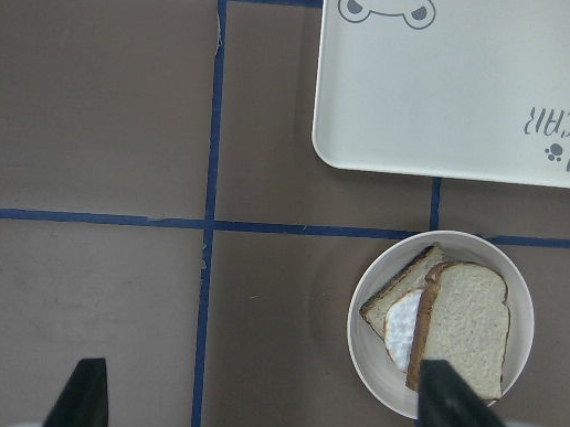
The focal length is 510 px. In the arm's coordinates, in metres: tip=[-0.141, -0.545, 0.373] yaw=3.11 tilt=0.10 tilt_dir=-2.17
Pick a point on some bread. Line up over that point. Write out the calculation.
Bread: pixel (463, 312)
Spot straight below the gripper: (212, 236)
Error right in the image ~ 0.252 m
Error up in the image ~ -0.076 m
Image right, in the arm's axes = (cos(yaw), sin(yaw)) = (cos(3.11), sin(3.11)) = (-1.000, 0.032)
Image up, in the arm's axes = (-sin(yaw), cos(yaw)) = (-0.032, -1.000)
Move = error right * image right + error up * image up = 0.252 * (-1.000, 0.032) + (-0.076) * (-0.032, -1.000) = (-0.250, 0.084) m
Goal = tip + move = (-0.141, -0.545) + (-0.250, 0.084) = (-0.391, -0.461) m
Length of the move = sqrt((-0.250)**2 + 0.084**2) = 0.264 m
Lined up before moving (within 0.02 m)? 0.264 >= 0.02, so no
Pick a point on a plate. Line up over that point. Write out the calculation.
Plate: pixel (377, 371)
Spot straight below the gripper: (212, 236)
Error right in the image ~ 0.172 m
Error up in the image ~ -0.144 m
Image right, in the arm's axes = (cos(yaw), sin(yaw)) = (cos(3.11), sin(3.11)) = (-1.000, 0.032)
Image up, in the arm's axes = (-sin(yaw), cos(yaw)) = (-0.032, -1.000)
Move = error right * image right + error up * image up = 0.172 * (-1.000, 0.032) + (-0.144) * (-0.032, -1.000) = (-0.167, 0.150) m
Goal = tip + move = (-0.141, -0.545) + (-0.167, 0.150) = (-0.308, -0.395) m
Length of the move = sqrt((-0.167)**2 + 0.150**2) = 0.224 m
Lined up before moving (within 0.02 m)? 0.224 >= 0.02, so no
